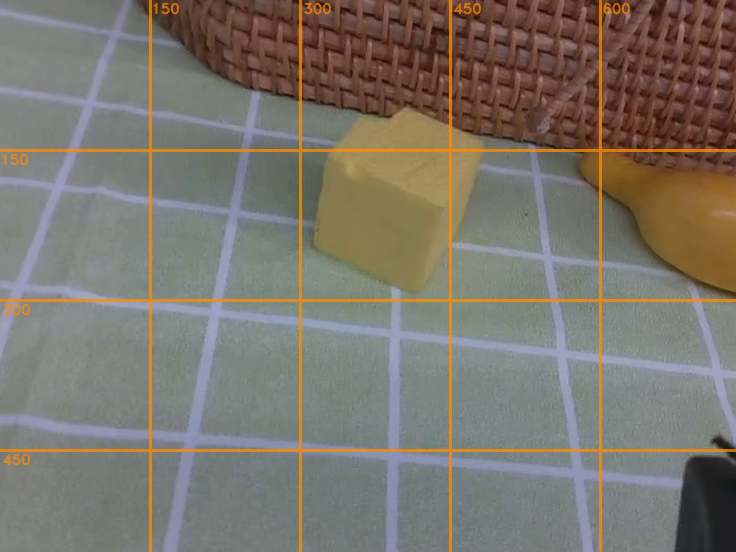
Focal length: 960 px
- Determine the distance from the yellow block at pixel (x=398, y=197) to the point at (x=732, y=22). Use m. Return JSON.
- {"result_m": 0.114}
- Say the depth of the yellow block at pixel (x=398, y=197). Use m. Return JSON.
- {"result_m": 0.250}
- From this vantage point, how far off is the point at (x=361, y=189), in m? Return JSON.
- {"result_m": 0.253}
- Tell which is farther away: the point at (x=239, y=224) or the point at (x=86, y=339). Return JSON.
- {"result": "point at (x=239, y=224)"}
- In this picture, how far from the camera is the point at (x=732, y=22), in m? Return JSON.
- {"result_m": 0.272}
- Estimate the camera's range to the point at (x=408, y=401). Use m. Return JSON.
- {"result_m": 0.247}
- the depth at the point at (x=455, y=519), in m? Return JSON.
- {"result_m": 0.226}
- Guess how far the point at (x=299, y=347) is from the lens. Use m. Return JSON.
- {"result_m": 0.252}
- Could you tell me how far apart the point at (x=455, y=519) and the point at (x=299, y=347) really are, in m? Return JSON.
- {"result_m": 0.061}
